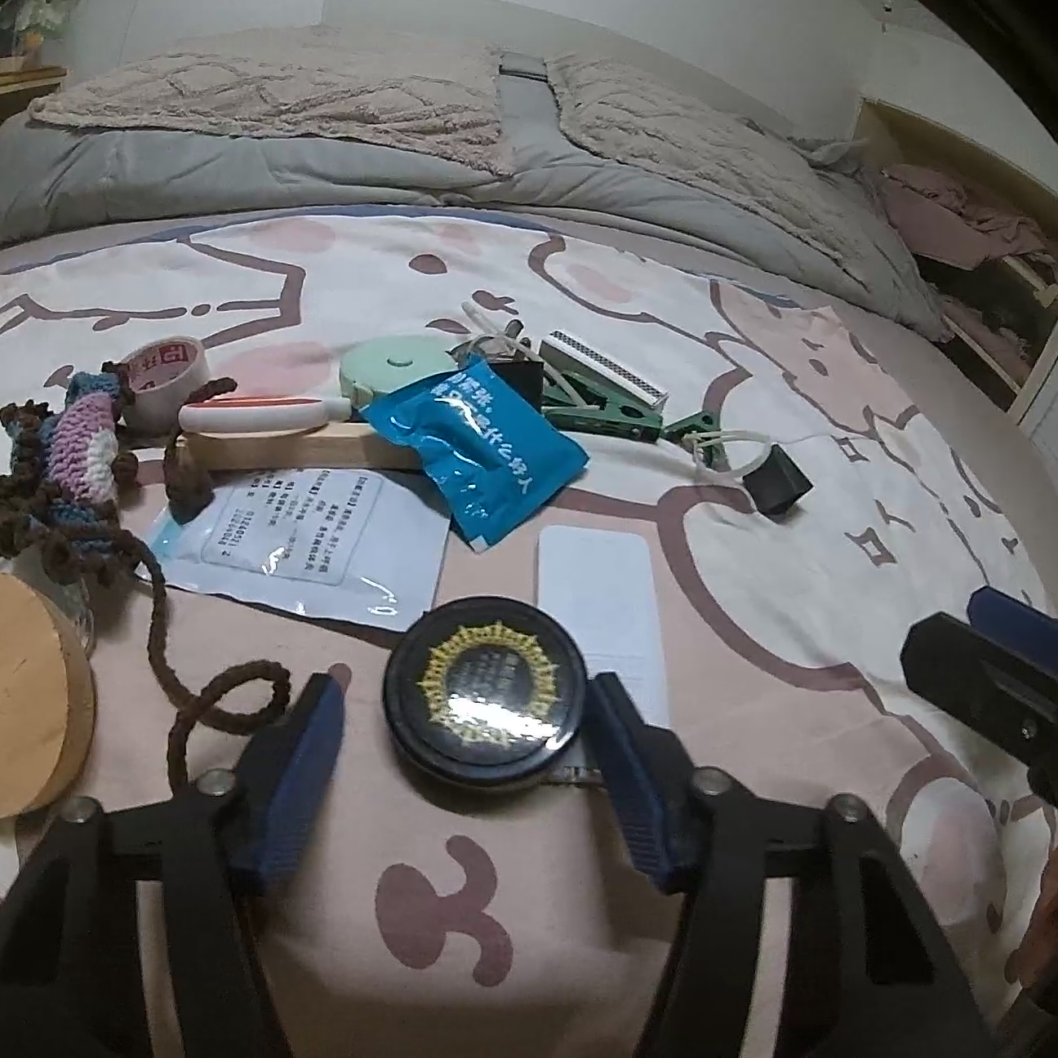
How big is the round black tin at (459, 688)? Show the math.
Physical size ≈ 4.6 cm
Edge pixels: (384, 679), (583, 704)
Apparent size = √((583 - 384)² + (704 - 679)²) = 201 px
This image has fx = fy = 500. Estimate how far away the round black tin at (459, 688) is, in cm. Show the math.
Depth = focal length · physical size / apparent size = 500 · 4.6 / 201 = 11.4 cm
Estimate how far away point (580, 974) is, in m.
0.081
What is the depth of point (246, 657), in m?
0.124
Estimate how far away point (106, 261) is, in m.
0.254
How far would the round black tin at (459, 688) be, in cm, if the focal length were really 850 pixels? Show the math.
Depth = focal length · physical size / apparent size = 850 · 4.6 / 201 = 19.5 cm
